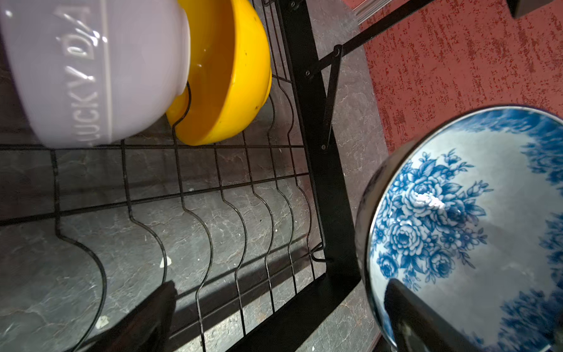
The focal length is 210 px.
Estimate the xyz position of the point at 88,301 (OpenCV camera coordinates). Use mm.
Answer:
(-127, 77, 140)

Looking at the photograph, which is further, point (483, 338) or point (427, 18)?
point (427, 18)

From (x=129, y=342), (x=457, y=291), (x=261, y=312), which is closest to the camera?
(x=129, y=342)

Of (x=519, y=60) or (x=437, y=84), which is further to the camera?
(x=437, y=84)

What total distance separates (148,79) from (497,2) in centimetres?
74.7

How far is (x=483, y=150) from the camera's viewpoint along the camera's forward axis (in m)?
0.114

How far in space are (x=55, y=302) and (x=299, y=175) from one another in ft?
0.834

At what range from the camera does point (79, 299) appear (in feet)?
0.450

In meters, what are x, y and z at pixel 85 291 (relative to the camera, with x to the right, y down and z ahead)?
(-0.129, 0.070, 0.140)

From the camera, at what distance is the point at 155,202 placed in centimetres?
17.6

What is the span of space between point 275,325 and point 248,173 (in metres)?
0.145

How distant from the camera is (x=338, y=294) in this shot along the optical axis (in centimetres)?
23.2

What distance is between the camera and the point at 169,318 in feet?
0.298

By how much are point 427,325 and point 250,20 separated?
158 mm

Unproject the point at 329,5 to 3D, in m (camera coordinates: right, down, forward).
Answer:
(0.117, -0.386, 0.505)

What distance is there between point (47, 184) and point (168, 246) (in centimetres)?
8.6

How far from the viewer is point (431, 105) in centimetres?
58.4

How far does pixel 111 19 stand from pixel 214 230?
16.7 cm

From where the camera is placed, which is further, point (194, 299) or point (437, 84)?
point (437, 84)

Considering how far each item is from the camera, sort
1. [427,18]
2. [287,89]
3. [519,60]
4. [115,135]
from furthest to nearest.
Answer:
[427,18]
[519,60]
[287,89]
[115,135]

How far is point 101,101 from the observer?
8.7 centimetres

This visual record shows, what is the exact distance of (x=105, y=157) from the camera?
15.8cm

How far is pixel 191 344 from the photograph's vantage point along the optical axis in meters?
0.178
